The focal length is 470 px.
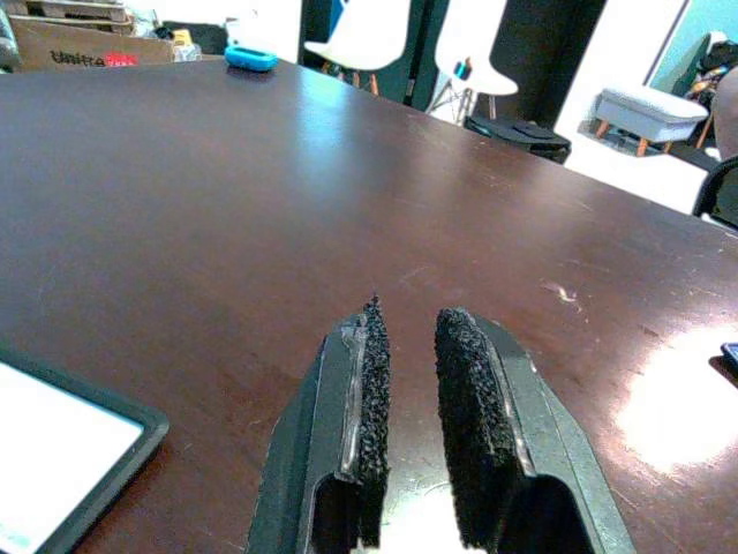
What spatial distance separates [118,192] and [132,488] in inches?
9.60

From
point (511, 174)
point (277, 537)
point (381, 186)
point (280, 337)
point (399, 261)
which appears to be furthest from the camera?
point (511, 174)

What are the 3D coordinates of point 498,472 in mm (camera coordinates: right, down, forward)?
(19, 29, 69)

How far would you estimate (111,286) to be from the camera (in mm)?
255

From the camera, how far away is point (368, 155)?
0.498 m

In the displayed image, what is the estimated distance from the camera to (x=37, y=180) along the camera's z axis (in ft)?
1.101

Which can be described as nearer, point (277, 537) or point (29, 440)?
point (277, 537)

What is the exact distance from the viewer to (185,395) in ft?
0.668

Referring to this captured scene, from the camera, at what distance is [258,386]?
21.5 cm

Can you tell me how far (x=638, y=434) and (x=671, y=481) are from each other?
2.5cm

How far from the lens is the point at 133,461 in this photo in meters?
0.172

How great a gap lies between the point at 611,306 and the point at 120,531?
311 mm

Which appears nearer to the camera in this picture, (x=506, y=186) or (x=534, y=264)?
(x=534, y=264)

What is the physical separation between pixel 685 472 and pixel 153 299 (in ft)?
0.906

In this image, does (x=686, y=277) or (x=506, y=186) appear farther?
(x=506, y=186)

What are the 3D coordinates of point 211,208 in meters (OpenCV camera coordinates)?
(-0.117, -0.047, 0.346)

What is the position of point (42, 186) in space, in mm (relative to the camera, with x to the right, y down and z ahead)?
(-231, -60, 329)

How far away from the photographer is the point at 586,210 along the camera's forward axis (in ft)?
1.553

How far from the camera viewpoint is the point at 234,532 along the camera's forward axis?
160mm

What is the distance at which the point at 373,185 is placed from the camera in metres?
0.434

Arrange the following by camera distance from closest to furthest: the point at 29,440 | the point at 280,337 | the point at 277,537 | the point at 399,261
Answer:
the point at 277,537 → the point at 29,440 → the point at 280,337 → the point at 399,261

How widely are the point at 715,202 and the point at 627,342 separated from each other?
0.759 m

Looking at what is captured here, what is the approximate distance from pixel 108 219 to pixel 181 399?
0.168 metres
